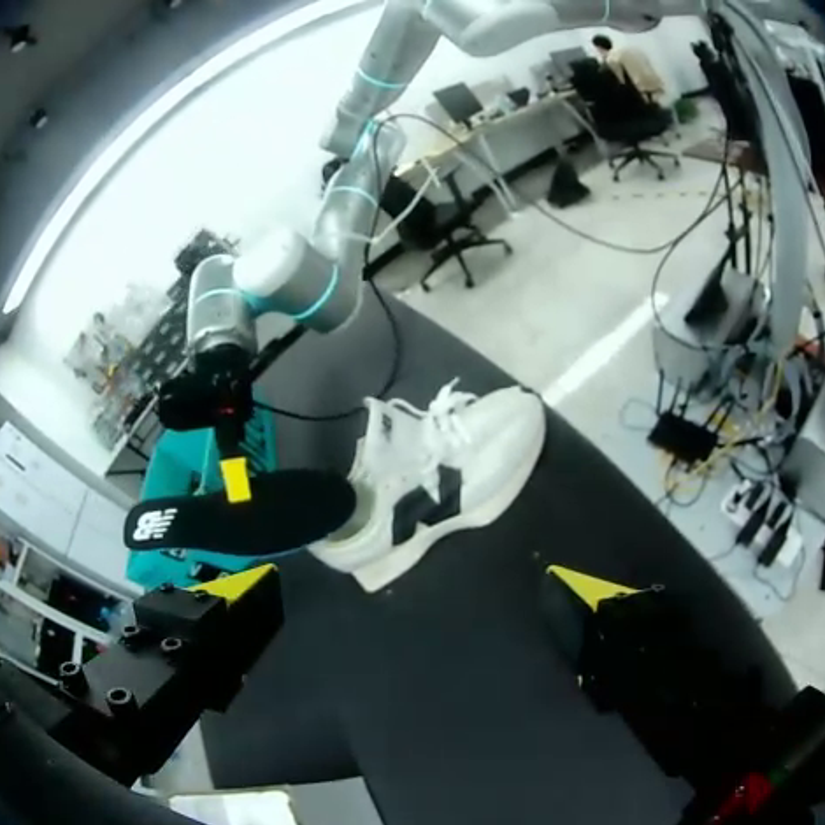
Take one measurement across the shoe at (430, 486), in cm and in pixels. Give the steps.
Physical size ~ 21.9 cm
Endpoints: (394, 580), (466, 393)
Size in the image = sqrt((466 - 394)**2 + (580 - 393)**2) = 200 px
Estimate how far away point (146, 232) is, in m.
2.155
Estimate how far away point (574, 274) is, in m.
1.742
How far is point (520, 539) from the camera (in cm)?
34.2
